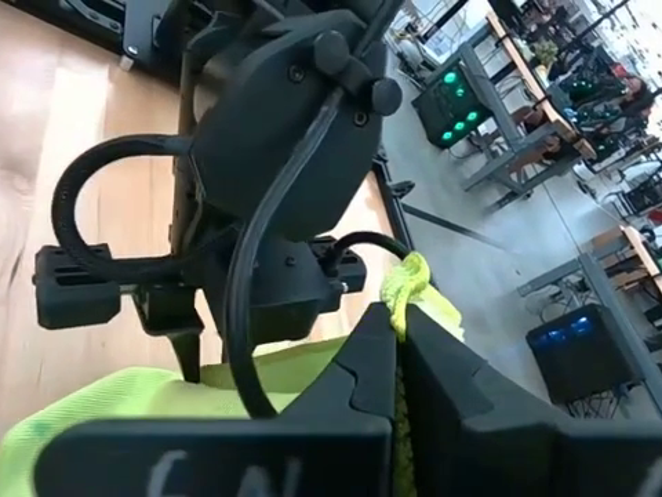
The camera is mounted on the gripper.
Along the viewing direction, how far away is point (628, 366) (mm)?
Approximately 2656 millimetres.
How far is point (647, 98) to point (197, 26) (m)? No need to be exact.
It's about 4.58 metres.
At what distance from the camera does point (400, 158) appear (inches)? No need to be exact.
122 inches or so.
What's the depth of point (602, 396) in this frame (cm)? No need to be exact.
Looks like 300 centimetres.
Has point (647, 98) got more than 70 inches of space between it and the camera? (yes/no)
Yes.
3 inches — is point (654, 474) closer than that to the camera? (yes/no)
Yes.
